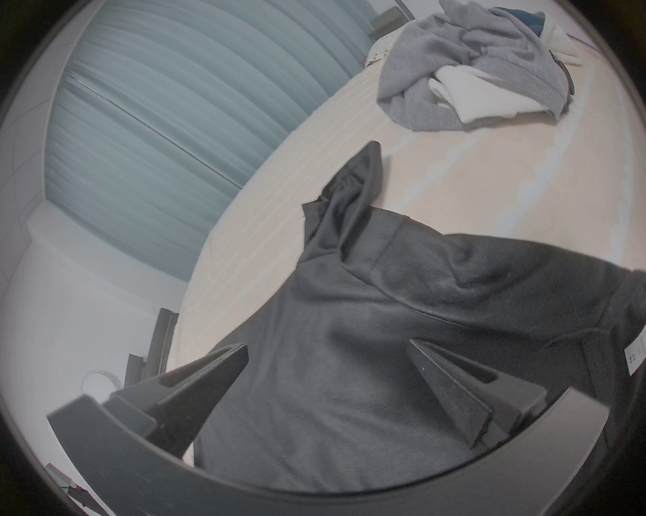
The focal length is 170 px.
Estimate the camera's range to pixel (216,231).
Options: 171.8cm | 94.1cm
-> 94.1cm
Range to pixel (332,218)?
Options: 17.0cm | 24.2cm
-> 17.0cm
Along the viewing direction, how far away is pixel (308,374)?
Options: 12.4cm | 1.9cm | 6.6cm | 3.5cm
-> 12.4cm
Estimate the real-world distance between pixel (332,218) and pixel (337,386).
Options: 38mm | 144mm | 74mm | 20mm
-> 144mm
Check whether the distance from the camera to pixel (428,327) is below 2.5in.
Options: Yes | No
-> No
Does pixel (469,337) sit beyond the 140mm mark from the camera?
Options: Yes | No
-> No
